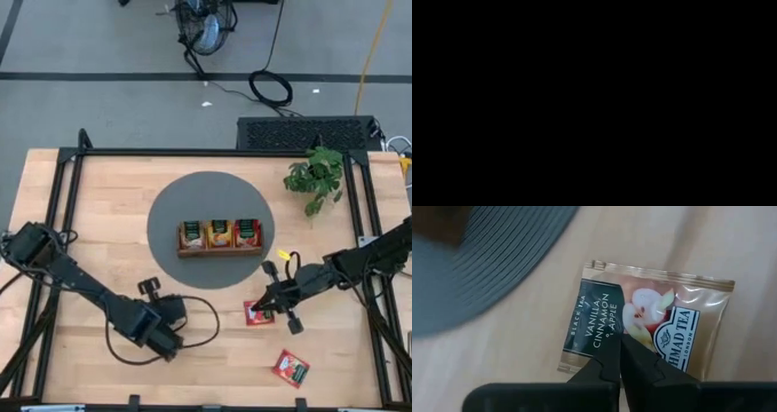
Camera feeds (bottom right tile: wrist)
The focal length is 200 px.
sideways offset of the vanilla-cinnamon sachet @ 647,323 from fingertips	0.5 inches to the right.
